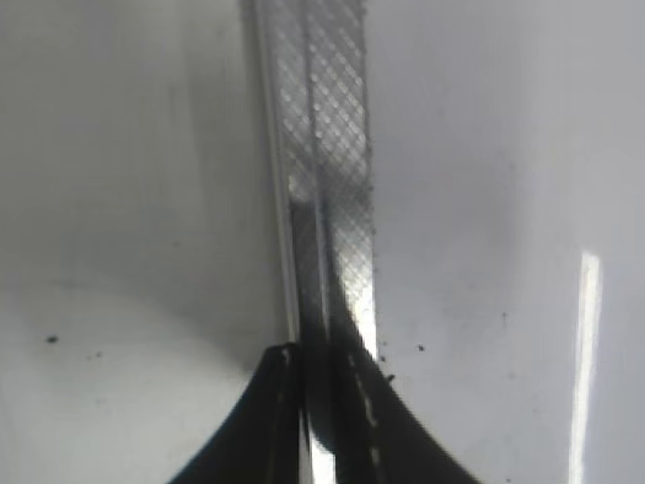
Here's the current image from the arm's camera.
Operator: whats closer to the camera the spot at 487,458 or the spot at 140,351
Robot: the spot at 140,351
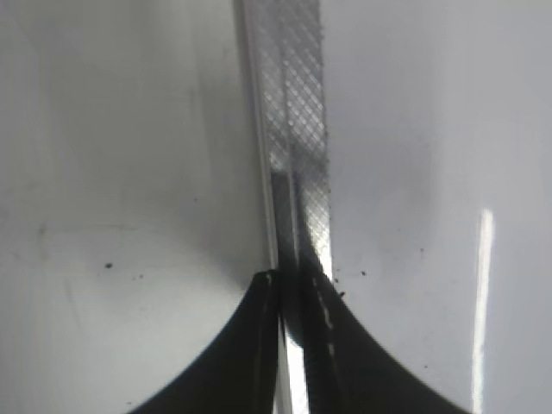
Operator: whats closer to the camera the spot at 112,32 or the spot at 548,321
Robot: the spot at 112,32
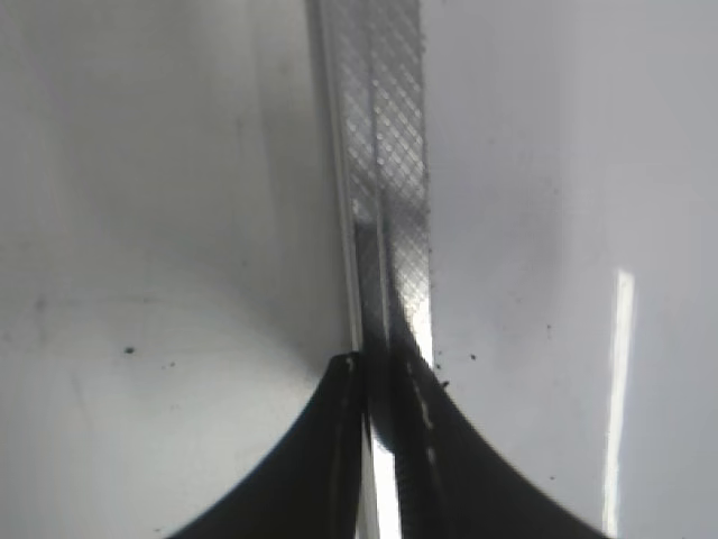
Operator: whats closer to the camera the spot at 392,311 or the spot at 531,491
Robot: the spot at 531,491
